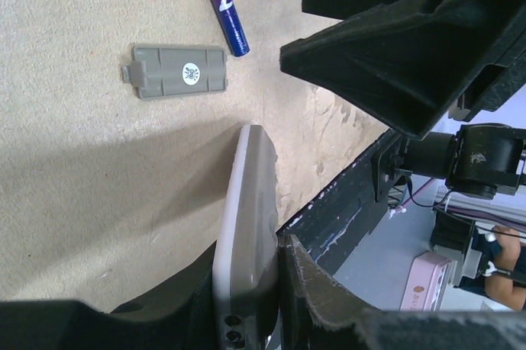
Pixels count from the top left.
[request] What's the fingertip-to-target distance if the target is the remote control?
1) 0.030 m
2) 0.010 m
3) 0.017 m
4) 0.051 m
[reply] 1) 0.030 m
